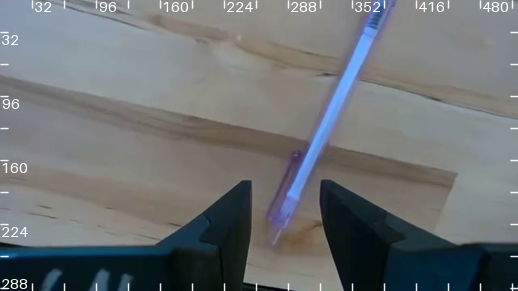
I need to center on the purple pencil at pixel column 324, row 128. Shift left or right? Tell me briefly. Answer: Pretty sure it's right.
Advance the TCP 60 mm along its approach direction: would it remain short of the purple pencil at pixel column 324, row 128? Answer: no
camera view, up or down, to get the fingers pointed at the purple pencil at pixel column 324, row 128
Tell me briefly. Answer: Go up to aim at the purple pencil at pixel column 324, row 128.
